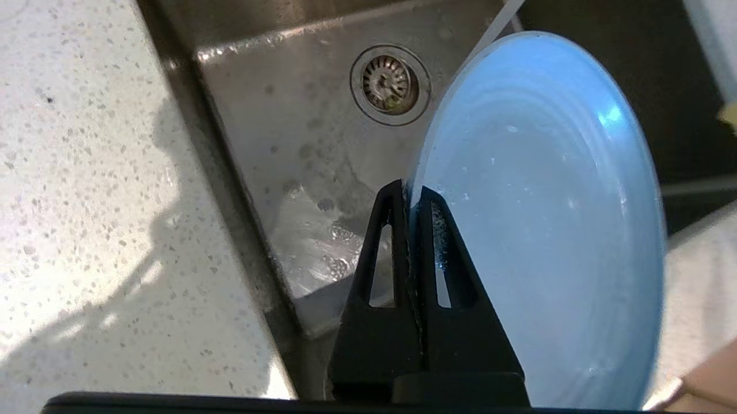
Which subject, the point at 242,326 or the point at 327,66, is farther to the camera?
the point at 327,66

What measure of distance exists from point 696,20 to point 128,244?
20.77 inches

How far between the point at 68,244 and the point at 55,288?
2.5 centimetres

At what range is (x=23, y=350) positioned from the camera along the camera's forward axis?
19.3cm

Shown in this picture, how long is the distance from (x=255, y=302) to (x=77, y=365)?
9.7 centimetres

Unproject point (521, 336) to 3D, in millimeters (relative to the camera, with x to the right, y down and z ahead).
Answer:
(74, 61, 183)

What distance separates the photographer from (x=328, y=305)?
444mm

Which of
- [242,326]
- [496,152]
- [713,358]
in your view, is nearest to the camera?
[496,152]

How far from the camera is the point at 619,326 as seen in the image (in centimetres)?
20.8

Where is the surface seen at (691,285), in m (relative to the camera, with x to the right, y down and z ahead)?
(0.305, 0.071, 0.353)

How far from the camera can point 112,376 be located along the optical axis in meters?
0.204

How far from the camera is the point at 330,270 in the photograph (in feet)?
1.478

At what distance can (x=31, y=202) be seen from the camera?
0.208 m

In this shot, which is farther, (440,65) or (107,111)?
(440,65)

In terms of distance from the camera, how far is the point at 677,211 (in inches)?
16.03

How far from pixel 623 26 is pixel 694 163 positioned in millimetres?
175

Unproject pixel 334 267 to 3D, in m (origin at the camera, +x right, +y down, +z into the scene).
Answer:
(-0.043, 0.067, 0.453)

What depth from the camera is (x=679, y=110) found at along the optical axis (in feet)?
1.333

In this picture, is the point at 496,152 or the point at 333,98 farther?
the point at 333,98

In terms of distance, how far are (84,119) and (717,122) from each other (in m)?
0.554

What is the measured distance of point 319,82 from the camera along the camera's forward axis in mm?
484

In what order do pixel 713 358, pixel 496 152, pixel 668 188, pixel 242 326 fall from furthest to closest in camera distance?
pixel 668 188 → pixel 713 358 → pixel 242 326 → pixel 496 152

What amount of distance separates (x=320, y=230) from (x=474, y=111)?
31.6 centimetres
